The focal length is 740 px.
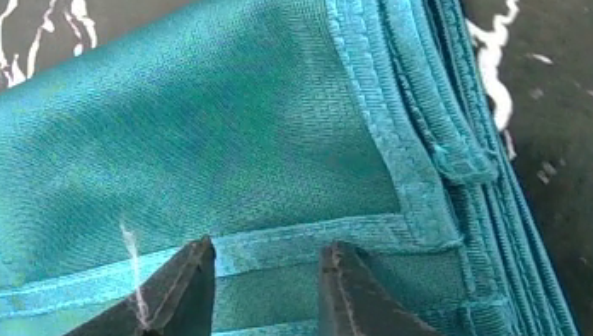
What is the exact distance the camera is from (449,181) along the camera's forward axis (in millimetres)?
132

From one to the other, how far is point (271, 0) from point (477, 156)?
46 mm

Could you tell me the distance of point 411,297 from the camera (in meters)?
0.142

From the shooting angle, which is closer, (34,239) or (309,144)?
(309,144)

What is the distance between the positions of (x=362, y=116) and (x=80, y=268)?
0.086 metres

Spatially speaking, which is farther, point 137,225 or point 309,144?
point 137,225

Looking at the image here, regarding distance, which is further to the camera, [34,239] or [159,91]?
[34,239]

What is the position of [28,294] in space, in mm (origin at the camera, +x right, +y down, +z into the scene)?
(-69, 32, 189)

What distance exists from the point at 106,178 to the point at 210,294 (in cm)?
4.2

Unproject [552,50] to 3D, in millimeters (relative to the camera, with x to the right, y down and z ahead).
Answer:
(44, -20, 125)

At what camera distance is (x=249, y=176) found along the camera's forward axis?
15.0 cm

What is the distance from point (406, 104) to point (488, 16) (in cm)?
2.1

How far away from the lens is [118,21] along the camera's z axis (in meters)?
0.163

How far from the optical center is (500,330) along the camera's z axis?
0.134 metres

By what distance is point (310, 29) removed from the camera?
0.131 m

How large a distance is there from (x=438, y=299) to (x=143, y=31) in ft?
0.260

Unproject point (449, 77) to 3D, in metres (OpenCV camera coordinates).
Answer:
(0.027, -0.016, 0.129)

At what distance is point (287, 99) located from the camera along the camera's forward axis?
13.9 centimetres

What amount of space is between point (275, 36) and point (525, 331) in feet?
0.230

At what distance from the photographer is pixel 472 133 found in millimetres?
129

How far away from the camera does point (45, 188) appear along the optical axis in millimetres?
171
